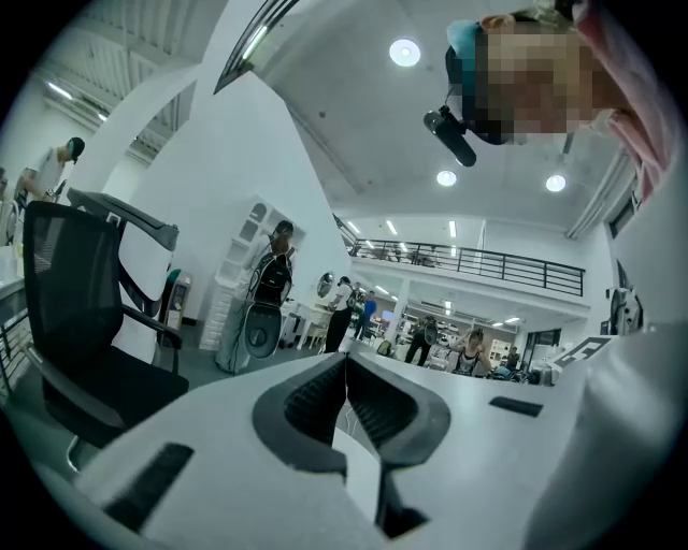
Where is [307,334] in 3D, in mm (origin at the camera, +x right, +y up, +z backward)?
(-603, -1048, -2624)

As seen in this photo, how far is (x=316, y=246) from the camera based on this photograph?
2.88m

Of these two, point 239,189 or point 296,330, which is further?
point 296,330

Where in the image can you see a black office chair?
(86, 321)

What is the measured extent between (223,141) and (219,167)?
1.163ft

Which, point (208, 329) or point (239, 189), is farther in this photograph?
point (239, 189)

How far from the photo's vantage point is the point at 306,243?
2690 millimetres

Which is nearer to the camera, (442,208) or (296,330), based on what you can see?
(296,330)

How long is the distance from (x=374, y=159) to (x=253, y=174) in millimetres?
4536

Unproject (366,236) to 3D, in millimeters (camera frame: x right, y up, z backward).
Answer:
(1312, 2126, -9200)

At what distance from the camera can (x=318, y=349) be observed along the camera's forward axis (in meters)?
2.82

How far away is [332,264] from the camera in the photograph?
3.33 m

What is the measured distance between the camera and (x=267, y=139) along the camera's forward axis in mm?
1769

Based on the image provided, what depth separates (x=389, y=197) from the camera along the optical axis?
230.37 inches

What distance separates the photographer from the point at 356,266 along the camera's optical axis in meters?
5.59

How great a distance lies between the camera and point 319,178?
21.031 ft

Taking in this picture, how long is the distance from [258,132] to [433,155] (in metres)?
4.65

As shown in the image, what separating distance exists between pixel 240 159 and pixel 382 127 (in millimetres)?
4099
